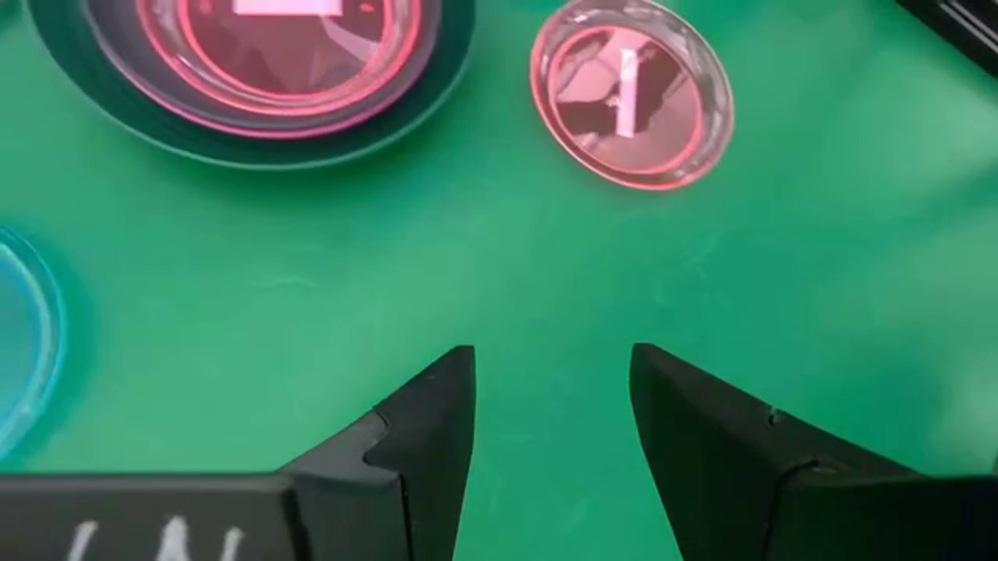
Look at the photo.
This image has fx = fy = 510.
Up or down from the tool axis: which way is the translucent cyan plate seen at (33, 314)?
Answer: down
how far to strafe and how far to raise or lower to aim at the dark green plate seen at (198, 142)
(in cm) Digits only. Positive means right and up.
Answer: [-17.6, 3.6]
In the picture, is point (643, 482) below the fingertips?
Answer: yes
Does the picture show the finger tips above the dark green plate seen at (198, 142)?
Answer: no
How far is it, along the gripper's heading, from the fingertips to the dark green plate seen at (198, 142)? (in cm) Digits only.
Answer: 18.4
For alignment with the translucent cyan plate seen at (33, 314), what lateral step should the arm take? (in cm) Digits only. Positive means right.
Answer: -25.7
